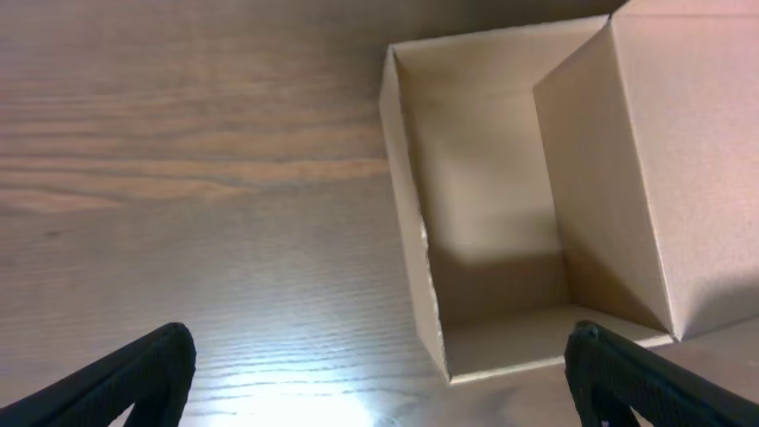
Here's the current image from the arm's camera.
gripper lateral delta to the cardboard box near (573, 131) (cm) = right 14.2
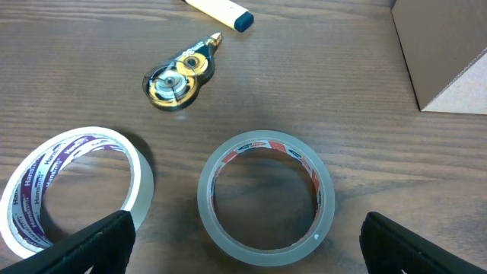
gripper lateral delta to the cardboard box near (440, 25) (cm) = right 15.0
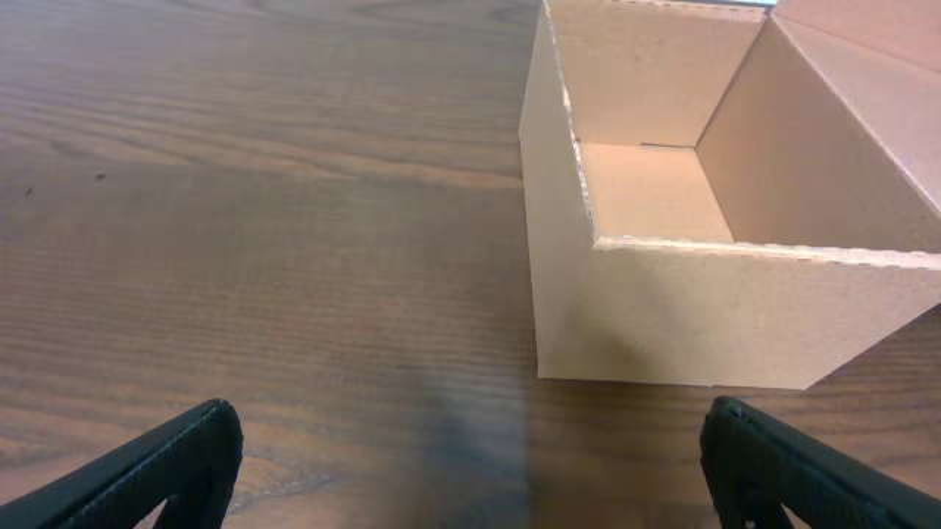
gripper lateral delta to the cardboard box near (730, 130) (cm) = right 17.1
